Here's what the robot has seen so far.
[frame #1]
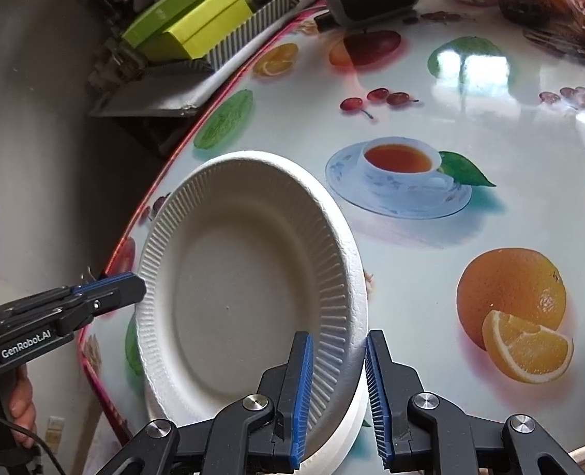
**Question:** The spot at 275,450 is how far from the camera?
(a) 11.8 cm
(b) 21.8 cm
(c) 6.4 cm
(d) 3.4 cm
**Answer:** c

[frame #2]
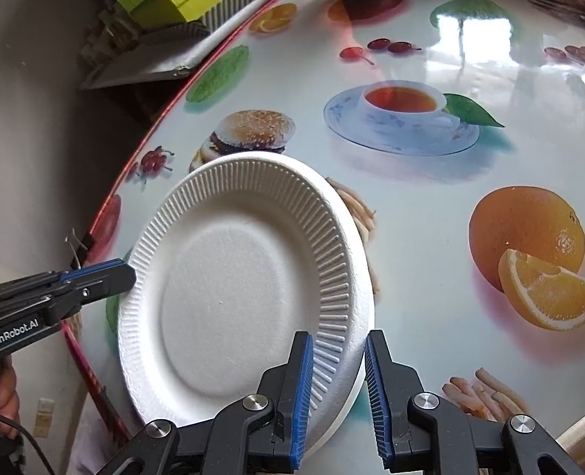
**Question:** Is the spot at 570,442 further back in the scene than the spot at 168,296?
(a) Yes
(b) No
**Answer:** b

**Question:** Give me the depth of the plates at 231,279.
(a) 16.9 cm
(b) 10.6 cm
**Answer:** a

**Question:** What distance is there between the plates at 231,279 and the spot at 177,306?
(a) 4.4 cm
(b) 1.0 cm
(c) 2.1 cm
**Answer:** a

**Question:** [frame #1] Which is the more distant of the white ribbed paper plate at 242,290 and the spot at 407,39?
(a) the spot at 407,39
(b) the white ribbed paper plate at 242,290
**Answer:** a

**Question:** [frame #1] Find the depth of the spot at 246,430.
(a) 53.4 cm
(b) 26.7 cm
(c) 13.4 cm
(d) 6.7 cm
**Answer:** d

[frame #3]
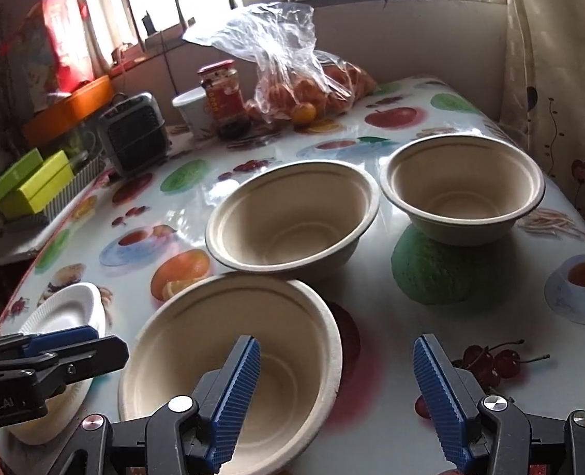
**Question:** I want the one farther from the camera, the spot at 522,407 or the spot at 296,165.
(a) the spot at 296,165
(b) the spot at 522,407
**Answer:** a

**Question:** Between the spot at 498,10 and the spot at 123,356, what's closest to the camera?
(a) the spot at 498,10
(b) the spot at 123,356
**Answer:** b

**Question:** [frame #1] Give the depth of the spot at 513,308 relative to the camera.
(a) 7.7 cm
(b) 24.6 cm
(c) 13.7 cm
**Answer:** c

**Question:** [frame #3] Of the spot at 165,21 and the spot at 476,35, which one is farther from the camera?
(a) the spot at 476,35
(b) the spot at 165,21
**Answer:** b

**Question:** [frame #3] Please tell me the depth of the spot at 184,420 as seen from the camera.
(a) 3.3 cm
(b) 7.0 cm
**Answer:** b

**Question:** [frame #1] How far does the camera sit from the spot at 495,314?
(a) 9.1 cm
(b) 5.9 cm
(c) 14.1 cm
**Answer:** c

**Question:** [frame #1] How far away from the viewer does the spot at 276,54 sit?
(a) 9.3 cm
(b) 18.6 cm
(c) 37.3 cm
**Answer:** c

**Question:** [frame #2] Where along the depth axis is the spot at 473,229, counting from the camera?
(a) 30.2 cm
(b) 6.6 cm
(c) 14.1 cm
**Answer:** c

